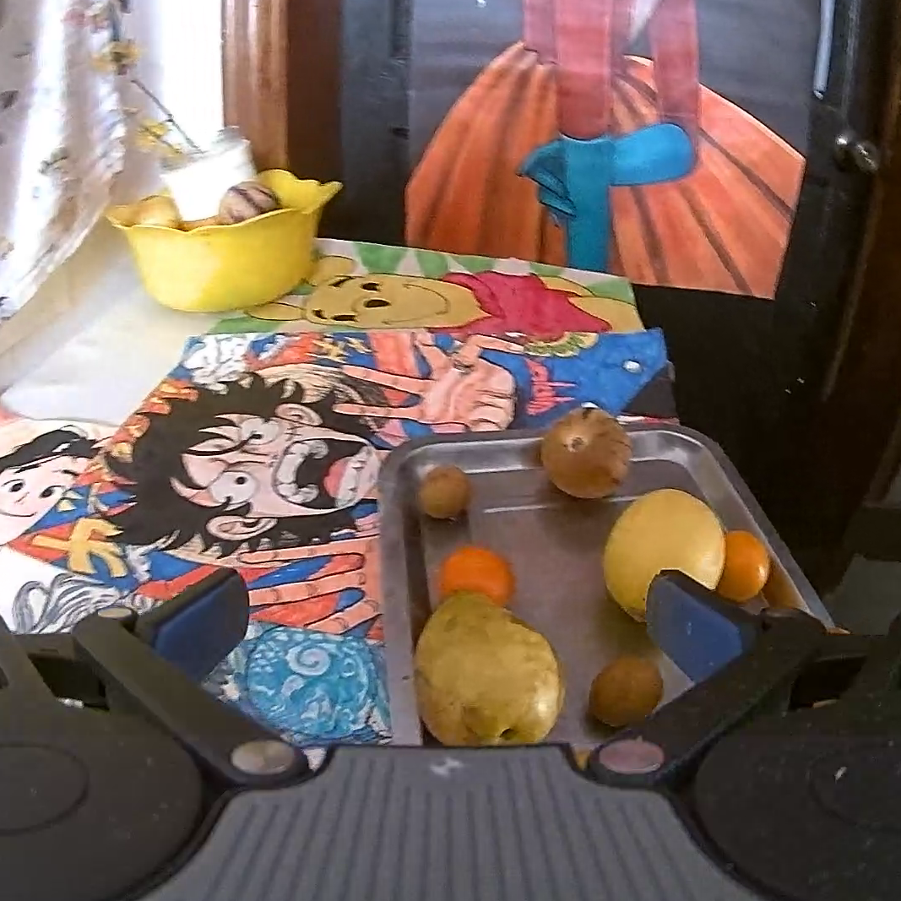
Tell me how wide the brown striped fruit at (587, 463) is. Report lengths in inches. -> 1.9 inches
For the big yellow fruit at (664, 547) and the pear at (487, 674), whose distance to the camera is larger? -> the big yellow fruit
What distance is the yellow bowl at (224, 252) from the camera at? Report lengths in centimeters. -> 47.8 centimeters
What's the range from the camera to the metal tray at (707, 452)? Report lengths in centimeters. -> 35.6 centimeters
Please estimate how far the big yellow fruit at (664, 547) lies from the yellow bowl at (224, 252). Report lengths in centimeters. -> 40.7 centimeters
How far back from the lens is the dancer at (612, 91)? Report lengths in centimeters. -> 76.0 centimeters
